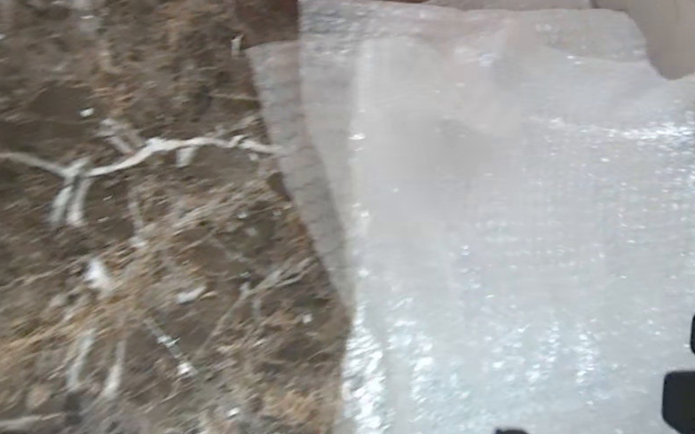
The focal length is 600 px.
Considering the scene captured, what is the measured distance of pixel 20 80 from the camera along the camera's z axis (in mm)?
267

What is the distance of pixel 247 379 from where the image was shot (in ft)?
1.001

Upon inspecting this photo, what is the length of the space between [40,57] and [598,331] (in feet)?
1.268

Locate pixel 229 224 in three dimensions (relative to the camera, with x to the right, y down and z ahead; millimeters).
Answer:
(-65, 3, 318)

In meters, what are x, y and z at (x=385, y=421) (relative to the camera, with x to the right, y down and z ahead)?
(0.017, 0.099, 0.343)

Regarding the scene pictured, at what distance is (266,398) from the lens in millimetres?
309

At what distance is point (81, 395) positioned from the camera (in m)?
0.258

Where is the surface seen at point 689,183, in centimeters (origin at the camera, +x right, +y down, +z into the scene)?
(26.0, -2.9, 51.1)

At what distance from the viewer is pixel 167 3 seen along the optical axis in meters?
0.323

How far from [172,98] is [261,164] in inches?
2.42

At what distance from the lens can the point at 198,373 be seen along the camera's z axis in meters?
0.290

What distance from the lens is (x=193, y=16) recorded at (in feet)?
1.086

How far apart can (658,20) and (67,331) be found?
24.14 inches

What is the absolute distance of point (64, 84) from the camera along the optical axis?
0.915ft

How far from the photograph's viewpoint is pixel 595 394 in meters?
0.432
